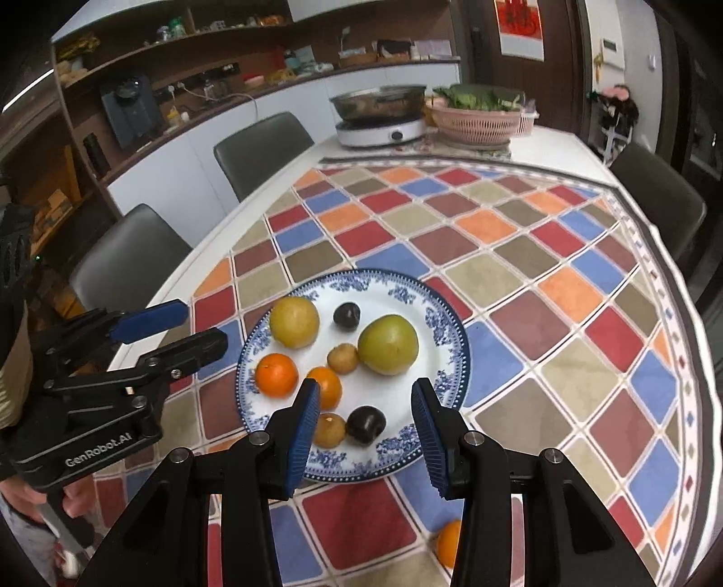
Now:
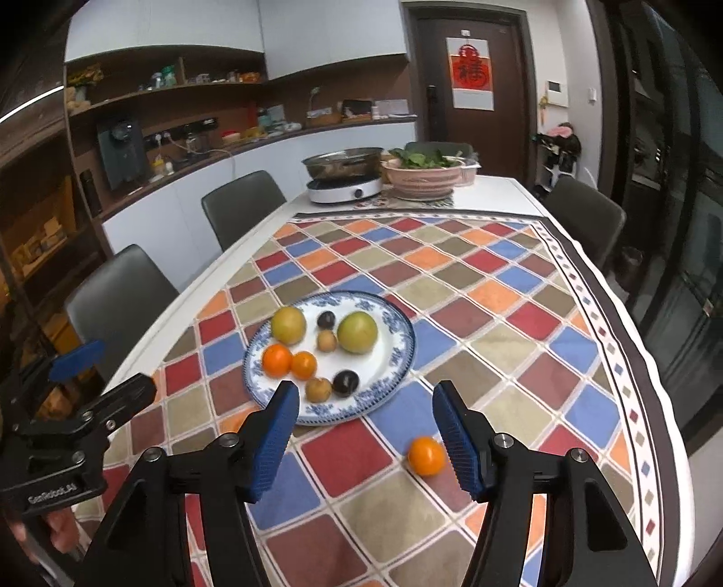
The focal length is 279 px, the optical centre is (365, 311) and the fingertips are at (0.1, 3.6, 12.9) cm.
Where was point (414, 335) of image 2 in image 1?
[468, 349]
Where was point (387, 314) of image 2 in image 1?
[433, 312]
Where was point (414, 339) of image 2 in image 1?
[468, 357]
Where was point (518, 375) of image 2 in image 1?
[591, 424]
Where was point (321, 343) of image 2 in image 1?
[334, 362]
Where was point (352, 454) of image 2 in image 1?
[367, 522]
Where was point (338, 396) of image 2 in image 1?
[354, 444]
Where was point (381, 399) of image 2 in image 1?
[412, 456]
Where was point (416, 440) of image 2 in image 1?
[453, 520]
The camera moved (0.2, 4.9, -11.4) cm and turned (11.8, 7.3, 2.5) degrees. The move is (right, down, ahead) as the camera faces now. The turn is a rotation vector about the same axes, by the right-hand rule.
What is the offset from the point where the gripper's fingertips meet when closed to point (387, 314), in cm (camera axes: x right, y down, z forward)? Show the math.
In image 1: (433, 312)
Lens distortion: small
Corrected for the turn = (433, 312) rotated by (-11.8, -7.3, -2.5) degrees = (398, 367)
Disparity in y = 367 - 314 = 53 px
Pixels from centre = 367 - 311 = 56 px
Depth = (focal length * move down - pixels from centre * move ahead) / disparity = (279 * 4.9 - 56 * (-11.4)) / 53 = (1367.1 - (-638.4)) / 53 = 2005.5 / 53 = 37.8 cm
Right of the camera = (x - centre x) * depth / focal length = (387 - 365) * 37.8 / 279 = 3.0 cm
Down from the camera = (y - centre y) * depth / focal length = (314 - 311) * 37.8 / 279 = 0.4 cm
Offset = (right, down, depth) - fingertips = (3.0, 0.4, 37.8) - (0.1, 3.6, 12.9) = (2.9, -3.2, 24.9) cm
Would the fingertips close on that exact spot? no
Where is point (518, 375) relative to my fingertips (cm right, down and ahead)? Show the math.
In image 1: (591, 424)
Lens distortion: too large to triangulate
Depth by eye: about 27.9 cm
Right of the camera: about 17.5 cm
Down from the camera: about 7.4 cm
Offset = (right, down, depth) - fingertips = (17.5, 7.4, 27.9) - (0.1, 3.6, 12.9) = (17.4, 3.8, 15.0) cm
Would the fingertips close on that exact spot? no
